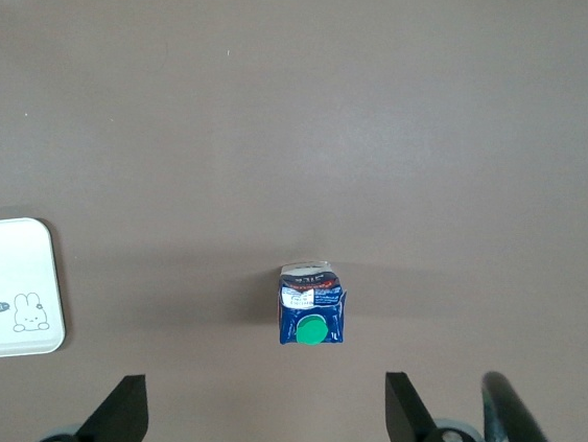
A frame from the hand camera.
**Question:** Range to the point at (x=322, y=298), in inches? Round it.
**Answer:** Approx. 17 inches.

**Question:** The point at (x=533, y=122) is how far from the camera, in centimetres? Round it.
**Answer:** Approx. 60 centimetres.

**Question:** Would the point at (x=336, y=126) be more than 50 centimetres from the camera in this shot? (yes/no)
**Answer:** Yes.

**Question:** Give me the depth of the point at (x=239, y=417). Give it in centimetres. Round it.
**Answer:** Approx. 66 centimetres.

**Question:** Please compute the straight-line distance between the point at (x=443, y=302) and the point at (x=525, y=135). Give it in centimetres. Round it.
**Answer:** Approx. 28 centimetres.

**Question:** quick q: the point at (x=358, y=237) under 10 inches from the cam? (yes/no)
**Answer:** No.

